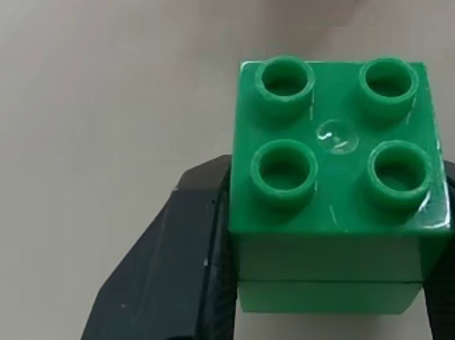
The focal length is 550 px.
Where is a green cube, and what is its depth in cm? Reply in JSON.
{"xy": [337, 172], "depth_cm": 7.9}
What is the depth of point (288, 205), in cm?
7.4
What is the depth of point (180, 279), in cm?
6.4
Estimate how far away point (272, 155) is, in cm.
7.7
